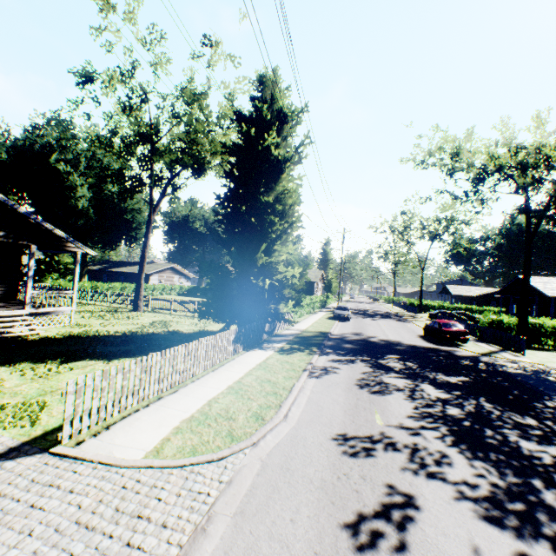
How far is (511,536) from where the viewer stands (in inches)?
162

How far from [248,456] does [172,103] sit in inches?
1044

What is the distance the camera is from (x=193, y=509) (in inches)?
162

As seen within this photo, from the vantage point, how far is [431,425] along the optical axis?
295 inches

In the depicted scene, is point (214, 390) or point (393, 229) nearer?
point (214, 390)

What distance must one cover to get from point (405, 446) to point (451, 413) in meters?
3.10

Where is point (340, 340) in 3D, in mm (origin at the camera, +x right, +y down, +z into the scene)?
(4344, 4284, 19172)

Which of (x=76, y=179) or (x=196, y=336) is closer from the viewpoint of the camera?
(x=196, y=336)

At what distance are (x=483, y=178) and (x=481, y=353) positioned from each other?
16358mm

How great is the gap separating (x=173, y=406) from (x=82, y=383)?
7.68 ft

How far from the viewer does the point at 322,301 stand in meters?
47.8

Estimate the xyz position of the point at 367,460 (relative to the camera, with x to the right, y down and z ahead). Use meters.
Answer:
(1.83, 3.73, 5.70)

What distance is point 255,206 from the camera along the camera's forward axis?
15.5 m

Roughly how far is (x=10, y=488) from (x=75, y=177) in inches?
1748

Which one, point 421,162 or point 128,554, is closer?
point 128,554

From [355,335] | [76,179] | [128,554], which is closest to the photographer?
[128,554]

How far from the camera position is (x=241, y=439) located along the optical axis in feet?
19.5

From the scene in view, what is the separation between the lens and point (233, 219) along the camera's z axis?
1488 centimetres

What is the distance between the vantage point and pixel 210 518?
13.1ft

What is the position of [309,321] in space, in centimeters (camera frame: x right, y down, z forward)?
(316, 429, 2770)

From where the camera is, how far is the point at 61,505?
3979 mm

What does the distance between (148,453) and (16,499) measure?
1809 millimetres

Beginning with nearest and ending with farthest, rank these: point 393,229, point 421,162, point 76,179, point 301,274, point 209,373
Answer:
point 209,373 → point 301,274 → point 421,162 → point 76,179 → point 393,229
